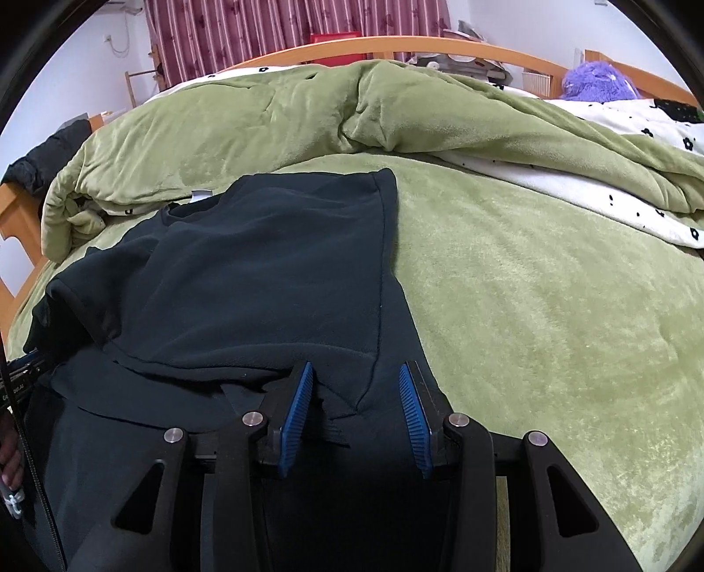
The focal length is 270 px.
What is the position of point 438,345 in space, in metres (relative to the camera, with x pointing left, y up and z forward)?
(-0.048, -0.027, 0.155)

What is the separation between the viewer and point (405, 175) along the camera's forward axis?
31.3cm

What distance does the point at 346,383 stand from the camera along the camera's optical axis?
133mm

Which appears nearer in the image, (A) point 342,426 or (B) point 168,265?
(A) point 342,426

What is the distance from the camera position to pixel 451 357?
148 millimetres

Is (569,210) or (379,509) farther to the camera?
(569,210)

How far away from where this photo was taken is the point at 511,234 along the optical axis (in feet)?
0.71

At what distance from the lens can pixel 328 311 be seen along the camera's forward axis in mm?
161

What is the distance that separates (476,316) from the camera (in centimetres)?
16.4

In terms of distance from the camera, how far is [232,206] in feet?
0.92

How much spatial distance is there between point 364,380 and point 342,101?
0.42 meters

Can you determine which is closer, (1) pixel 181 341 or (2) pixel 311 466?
(2) pixel 311 466

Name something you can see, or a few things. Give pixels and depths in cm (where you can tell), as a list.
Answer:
- purple plush toy (598, 82)
- sweatshirt (264, 272): 18.2 cm

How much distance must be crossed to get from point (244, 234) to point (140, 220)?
1.357 feet

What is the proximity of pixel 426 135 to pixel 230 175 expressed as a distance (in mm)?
315

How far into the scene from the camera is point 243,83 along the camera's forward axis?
1.465 feet

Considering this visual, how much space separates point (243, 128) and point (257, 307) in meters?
0.41

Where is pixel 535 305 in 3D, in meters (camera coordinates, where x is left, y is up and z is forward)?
(-0.125, -0.004, 0.161)
